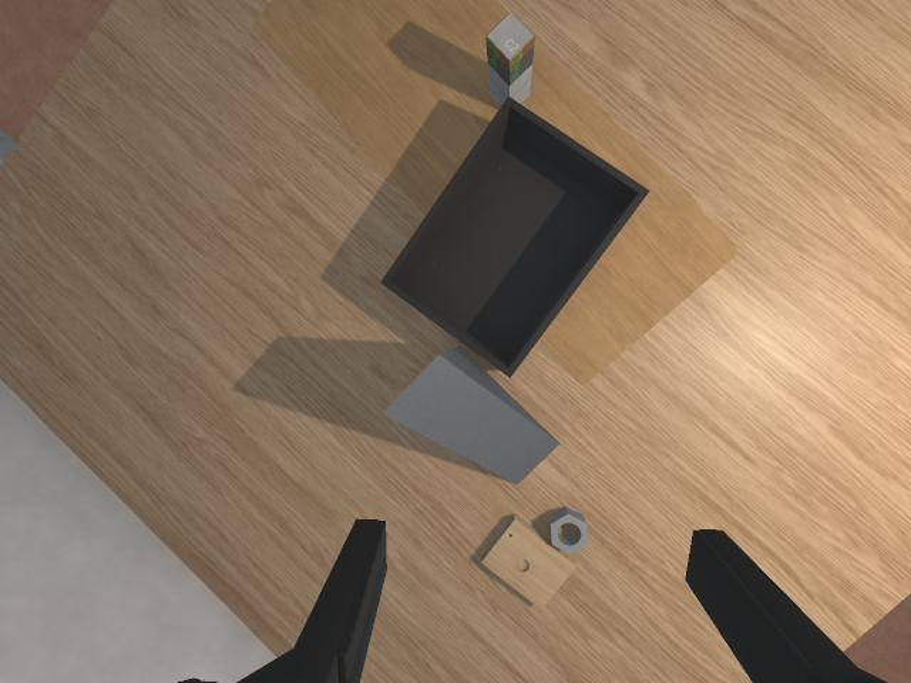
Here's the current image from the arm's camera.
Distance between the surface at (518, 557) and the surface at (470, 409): 21cm
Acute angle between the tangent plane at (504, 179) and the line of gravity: 90 deg
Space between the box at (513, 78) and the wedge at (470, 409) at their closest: 26cm
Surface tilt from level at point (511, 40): 0 deg
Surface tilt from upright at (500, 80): 0 deg
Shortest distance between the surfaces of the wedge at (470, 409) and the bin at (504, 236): 1cm
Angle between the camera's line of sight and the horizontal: 83 deg
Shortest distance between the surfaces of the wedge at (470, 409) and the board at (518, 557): 3cm
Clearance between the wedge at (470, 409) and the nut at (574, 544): 5cm
